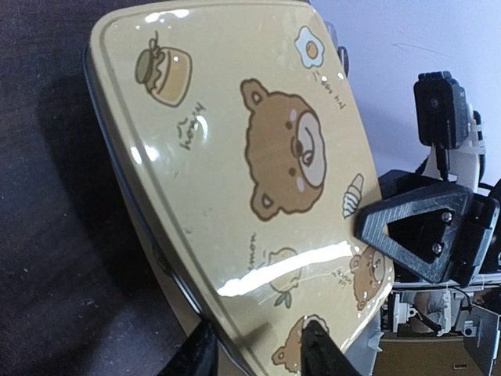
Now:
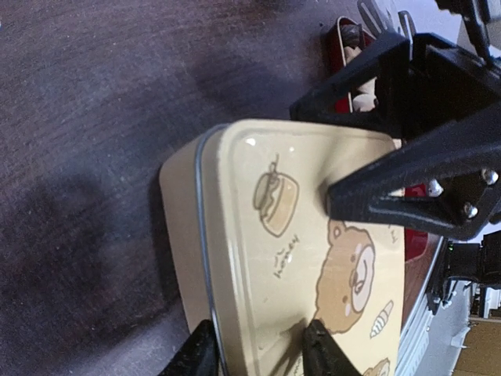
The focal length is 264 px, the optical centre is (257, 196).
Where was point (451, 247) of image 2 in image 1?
hidden
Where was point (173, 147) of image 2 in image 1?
hidden
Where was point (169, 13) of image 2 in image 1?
out of view
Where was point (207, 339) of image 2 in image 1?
on the gripper
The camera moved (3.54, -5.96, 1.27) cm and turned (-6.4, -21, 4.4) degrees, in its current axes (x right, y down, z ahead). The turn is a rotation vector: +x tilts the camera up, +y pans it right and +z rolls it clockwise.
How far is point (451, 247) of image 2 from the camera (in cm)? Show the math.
In image 1: hidden, so can't triangulate
Depth ≈ 35.5 cm
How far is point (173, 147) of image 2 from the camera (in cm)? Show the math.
In image 1: hidden, so can't triangulate
Depth ≈ 12.6 cm
